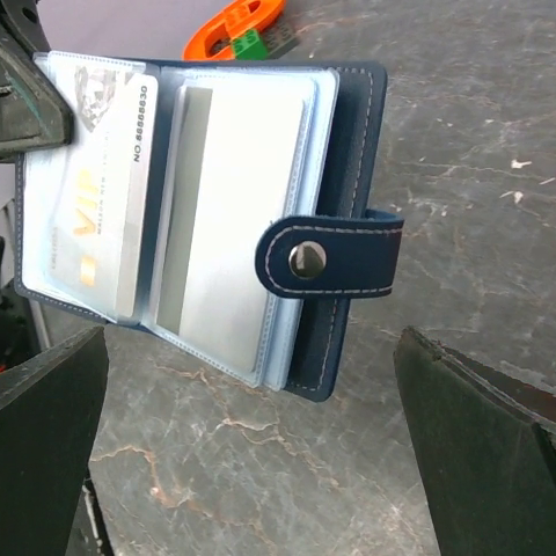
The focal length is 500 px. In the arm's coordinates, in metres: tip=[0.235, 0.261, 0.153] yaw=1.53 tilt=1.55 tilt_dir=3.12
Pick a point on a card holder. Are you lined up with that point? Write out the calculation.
Card holder: at (321, 257)
Going straight down, the gripper lands at: (251, 336)
Offset right in the picture ~ 0.032 m
Offset up in the picture ~ 0.002 m
Picture right, in the arm's axes = (cos(yaw), sin(yaw)) = (cos(1.53), sin(1.53)) = (0.041, 0.999)
Picture up, in the arm's axes = (-sin(yaw), cos(yaw)) = (-0.999, 0.041)
Move = offset right * picture right + offset up * picture up = 0.032 * (0.041, 0.999) + 0.002 * (-0.999, 0.041) = (-0.001, 0.032) m
Target = tip + move = (0.235, 0.261) + (-0.001, 0.032) = (0.234, 0.293) m
Distance to move = sqrt((-0.001)**2 + 0.032**2) = 0.032 m
Lined up (within 0.02 m)? 0.032 >= 0.02, so no
